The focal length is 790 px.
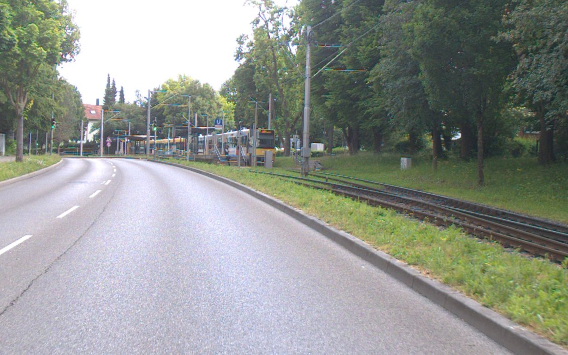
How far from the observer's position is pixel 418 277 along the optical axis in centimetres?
856

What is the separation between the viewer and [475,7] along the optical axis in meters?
32.0

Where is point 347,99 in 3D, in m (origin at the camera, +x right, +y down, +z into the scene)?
(4.61, -5.46, 58.13)

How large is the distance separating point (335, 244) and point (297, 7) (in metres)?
67.2

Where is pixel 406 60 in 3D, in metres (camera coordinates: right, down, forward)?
(6.40, -5.90, 41.87)

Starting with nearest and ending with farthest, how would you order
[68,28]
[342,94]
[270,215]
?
1. [270,215]
2. [68,28]
3. [342,94]

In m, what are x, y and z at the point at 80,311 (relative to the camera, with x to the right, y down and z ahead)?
(-1.83, 1.15, 7.03)

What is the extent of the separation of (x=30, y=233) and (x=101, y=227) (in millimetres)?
1408

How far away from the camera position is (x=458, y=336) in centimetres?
639

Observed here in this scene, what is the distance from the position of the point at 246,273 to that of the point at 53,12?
29.3 metres

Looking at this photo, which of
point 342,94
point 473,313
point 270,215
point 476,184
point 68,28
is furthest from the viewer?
point 342,94

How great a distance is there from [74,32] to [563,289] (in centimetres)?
3431

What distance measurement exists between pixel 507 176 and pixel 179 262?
2778 centimetres

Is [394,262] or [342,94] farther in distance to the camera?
[342,94]

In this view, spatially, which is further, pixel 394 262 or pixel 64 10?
pixel 64 10

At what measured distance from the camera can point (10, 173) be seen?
28.3 meters

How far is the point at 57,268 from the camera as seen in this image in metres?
9.25

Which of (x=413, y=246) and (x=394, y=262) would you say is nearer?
(x=394, y=262)

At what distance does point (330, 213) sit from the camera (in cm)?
1483

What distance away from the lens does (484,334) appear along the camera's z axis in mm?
6397

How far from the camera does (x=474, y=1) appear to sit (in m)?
32.0

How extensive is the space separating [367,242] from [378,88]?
41.3 metres

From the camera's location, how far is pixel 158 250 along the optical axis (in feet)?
35.8
